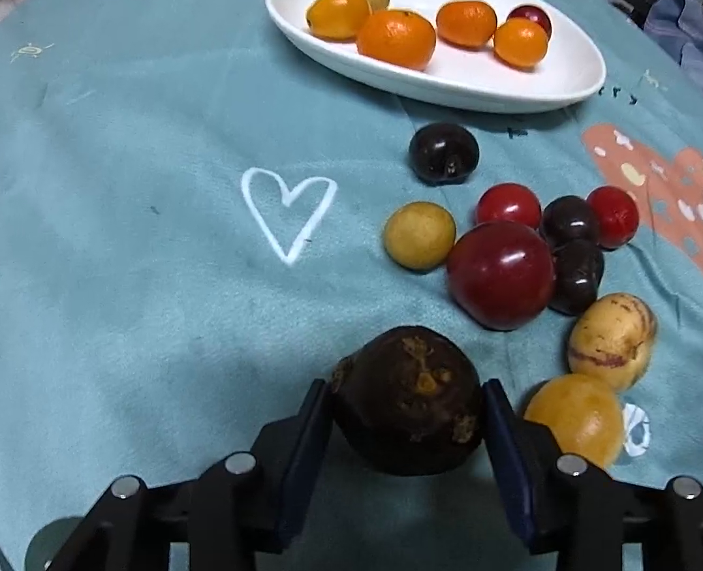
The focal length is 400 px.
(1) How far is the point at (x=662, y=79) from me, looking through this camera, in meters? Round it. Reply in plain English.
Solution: Looking through the camera, the point at (x=662, y=79) is about 0.28 m away.
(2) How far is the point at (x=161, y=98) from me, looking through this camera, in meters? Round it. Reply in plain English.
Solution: Looking through the camera, the point at (x=161, y=98) is about 0.20 m away.
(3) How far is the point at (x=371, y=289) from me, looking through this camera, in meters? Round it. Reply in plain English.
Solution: Looking through the camera, the point at (x=371, y=289) is about 0.15 m away.
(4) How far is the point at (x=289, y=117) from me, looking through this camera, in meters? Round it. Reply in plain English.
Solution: Looking through the camera, the point at (x=289, y=117) is about 0.20 m away.
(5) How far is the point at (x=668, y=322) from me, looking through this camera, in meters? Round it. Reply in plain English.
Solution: Looking through the camera, the point at (x=668, y=322) is about 0.15 m away.
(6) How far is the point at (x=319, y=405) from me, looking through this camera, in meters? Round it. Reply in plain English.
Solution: Looking through the camera, the point at (x=319, y=405) is about 0.11 m away.
